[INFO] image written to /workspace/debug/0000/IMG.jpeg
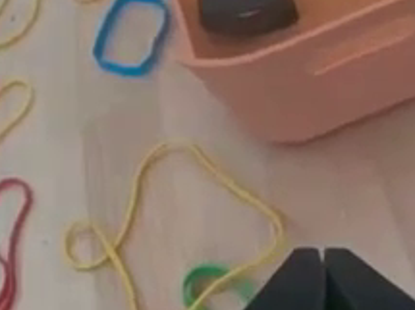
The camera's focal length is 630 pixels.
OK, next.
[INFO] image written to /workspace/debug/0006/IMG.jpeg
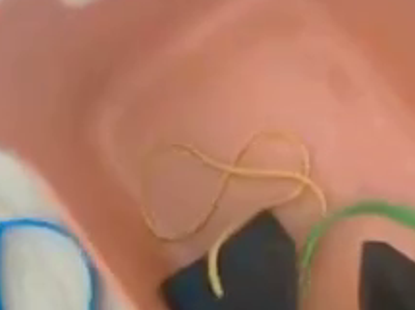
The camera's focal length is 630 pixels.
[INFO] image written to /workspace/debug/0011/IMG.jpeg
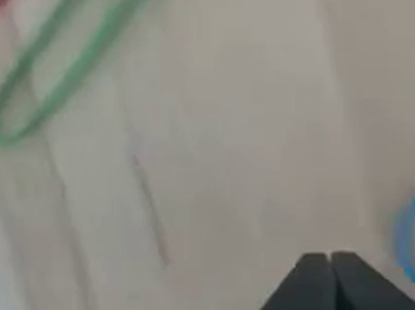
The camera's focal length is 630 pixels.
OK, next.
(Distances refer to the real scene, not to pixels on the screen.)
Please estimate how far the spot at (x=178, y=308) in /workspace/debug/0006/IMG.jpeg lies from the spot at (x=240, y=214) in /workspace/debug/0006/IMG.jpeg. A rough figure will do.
5 cm

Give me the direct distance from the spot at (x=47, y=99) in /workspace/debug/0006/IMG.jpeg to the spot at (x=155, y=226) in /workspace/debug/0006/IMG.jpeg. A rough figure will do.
7 cm

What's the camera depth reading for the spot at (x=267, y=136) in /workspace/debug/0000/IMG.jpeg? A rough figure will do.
29 cm

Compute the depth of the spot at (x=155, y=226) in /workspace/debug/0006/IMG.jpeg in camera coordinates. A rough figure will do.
26 cm

